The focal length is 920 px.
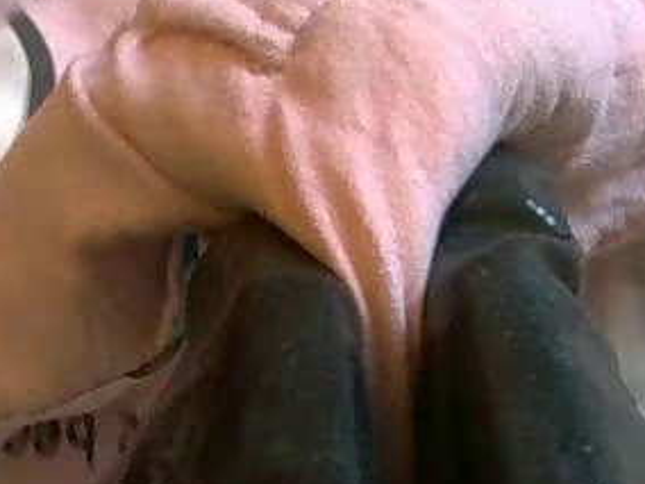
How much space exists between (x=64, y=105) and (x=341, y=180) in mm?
36

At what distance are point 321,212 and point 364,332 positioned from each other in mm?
10

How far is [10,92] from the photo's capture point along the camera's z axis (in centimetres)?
33.1

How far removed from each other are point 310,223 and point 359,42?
0.062 feet

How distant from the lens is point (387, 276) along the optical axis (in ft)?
0.219

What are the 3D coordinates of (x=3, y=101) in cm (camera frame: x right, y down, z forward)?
(-11.4, -5.0, 32.9)

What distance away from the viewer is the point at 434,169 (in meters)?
0.073

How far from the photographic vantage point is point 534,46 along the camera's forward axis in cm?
9.1

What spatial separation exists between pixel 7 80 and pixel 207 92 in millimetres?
277

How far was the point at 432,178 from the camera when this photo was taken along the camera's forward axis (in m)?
0.073

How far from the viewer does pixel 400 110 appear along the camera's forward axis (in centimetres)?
7.5

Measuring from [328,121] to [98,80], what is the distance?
1.11 inches

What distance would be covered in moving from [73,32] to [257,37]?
0.956ft

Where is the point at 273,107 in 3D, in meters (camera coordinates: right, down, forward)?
(-0.004, -0.011, 0.077)

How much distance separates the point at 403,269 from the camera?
0.068 metres

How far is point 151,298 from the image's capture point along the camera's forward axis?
0.345ft

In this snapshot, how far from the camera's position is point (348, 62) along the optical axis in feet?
0.254

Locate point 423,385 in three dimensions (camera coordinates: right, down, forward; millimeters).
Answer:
(7, 11, 65)
